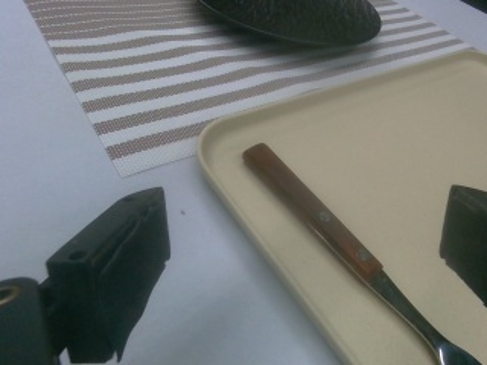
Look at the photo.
Query: To pick up the dark wooden handle, how wide is it across? Tell me briefly.
Result: roughly 1.4 cm
Query: How long is the dark wooden handle, measured along its longest visible side? Tell me briefly.
Result: Best guess, 9.7 cm.
Query: Depth check: which is nearer the camera, the striped placemat or the dark wooden handle? Answer in a sentence.
Result: The dark wooden handle is closest.
